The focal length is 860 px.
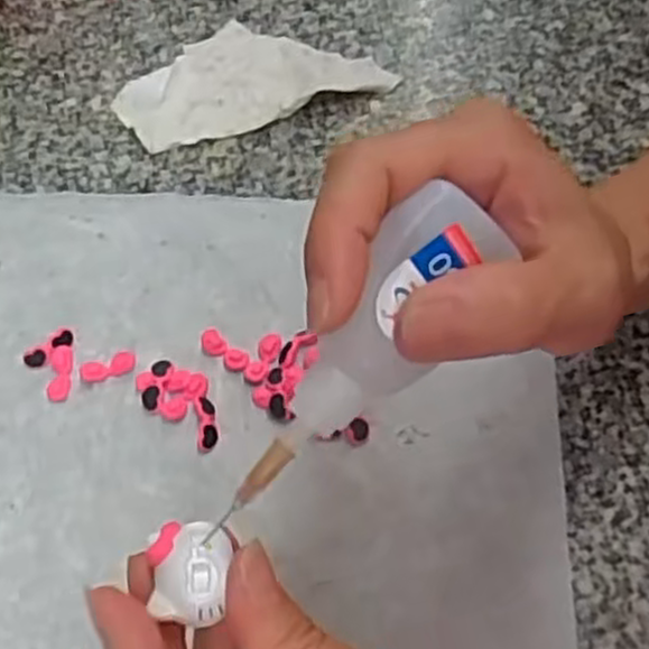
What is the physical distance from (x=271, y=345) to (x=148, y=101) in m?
0.160

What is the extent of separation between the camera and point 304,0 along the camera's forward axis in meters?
0.485

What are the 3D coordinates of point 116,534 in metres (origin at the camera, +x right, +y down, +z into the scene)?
(-0.084, 0.084, 0.350)

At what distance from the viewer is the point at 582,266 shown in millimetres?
210

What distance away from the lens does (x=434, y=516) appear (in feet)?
1.164

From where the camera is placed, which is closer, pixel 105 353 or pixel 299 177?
pixel 105 353

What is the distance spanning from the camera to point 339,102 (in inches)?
17.67

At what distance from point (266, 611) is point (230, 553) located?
0.056 feet

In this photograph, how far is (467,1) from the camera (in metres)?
0.482

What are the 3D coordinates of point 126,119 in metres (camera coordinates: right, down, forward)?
(-0.104, -0.108, 0.447)

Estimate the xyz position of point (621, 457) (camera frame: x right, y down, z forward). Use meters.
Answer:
(0.123, 0.055, 0.365)

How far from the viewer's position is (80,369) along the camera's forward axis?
0.378 m

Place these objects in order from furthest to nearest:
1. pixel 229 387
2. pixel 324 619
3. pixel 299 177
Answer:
pixel 299 177
pixel 229 387
pixel 324 619

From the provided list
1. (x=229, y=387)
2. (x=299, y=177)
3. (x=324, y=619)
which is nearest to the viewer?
(x=324, y=619)

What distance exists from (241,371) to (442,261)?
190mm

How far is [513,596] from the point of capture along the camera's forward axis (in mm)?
341

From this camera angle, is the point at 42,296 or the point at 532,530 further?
the point at 42,296

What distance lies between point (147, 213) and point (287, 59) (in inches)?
4.61

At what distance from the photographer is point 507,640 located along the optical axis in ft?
1.092

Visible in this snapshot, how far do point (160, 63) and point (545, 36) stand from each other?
21.1 centimetres

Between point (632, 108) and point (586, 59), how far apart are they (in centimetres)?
3.9

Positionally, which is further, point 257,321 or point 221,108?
point 221,108

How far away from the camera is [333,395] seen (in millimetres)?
205
